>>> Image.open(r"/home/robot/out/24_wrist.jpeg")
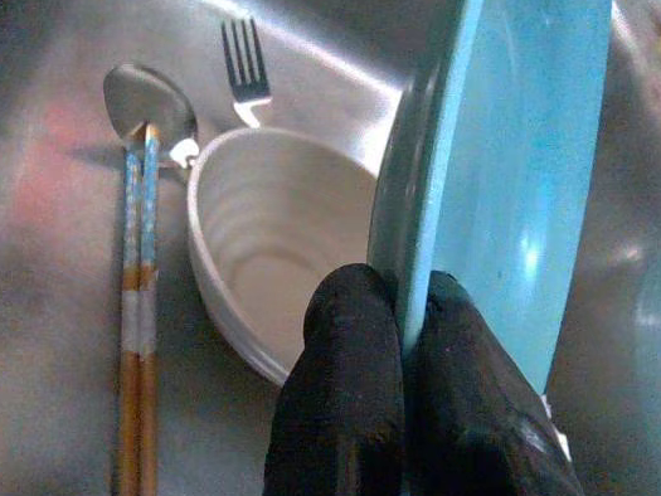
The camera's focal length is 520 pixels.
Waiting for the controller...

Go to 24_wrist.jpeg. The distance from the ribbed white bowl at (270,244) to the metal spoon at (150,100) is 3.6 inches.
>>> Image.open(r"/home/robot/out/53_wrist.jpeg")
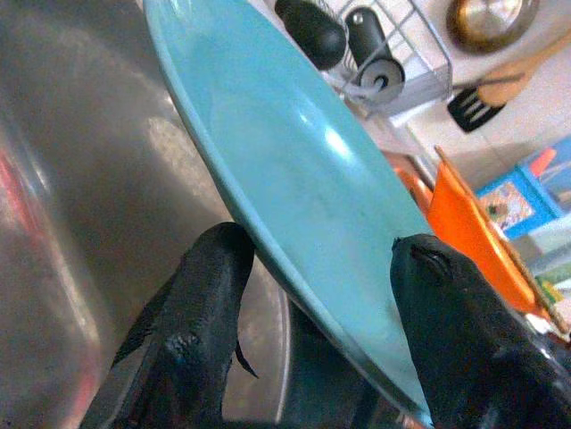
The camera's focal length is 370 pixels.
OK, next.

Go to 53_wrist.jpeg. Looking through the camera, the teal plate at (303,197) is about 7.2 inches away.
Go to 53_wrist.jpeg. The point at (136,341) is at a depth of 2.4 inches.
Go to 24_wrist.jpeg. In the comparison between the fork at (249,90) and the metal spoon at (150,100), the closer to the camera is the metal spoon.
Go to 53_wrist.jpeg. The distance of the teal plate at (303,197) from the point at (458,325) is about 4.7 inches.
